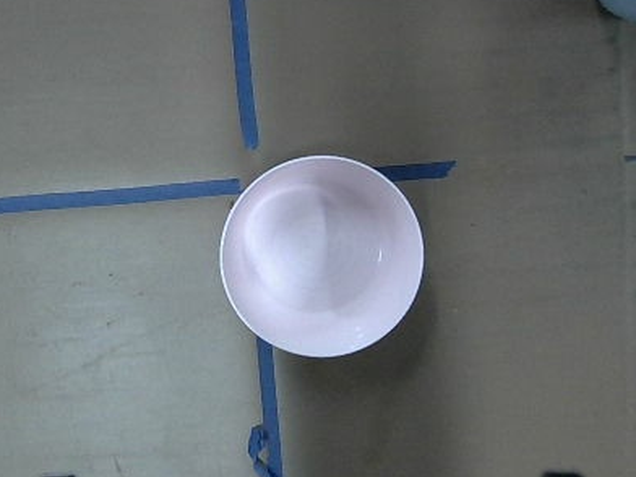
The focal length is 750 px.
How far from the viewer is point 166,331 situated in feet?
1.598

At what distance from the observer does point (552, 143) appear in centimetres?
48.7

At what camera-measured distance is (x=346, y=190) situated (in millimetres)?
465

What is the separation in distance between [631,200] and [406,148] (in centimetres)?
14.8

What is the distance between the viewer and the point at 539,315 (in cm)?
50.3

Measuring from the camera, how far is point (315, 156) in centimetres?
43.5

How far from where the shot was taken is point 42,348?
1.583 feet

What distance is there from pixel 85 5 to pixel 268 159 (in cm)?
14.9

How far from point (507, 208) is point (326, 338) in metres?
0.143

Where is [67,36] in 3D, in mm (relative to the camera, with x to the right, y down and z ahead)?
(-156, -126, 453)

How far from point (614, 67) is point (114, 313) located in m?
0.354

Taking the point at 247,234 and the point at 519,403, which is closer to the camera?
the point at 247,234

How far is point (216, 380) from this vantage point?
1.623 feet

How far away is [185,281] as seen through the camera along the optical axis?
1.585 feet

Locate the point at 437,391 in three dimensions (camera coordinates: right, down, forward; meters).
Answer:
(0.078, 0.101, 0.507)

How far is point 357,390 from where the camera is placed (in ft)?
1.649

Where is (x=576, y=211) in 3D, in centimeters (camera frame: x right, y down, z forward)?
(16.5, -1.7, 49.4)

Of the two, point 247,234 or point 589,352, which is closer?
point 247,234

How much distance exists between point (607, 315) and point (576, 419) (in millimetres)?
72

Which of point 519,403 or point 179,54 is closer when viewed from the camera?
point 179,54

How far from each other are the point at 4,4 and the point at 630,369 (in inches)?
18.32
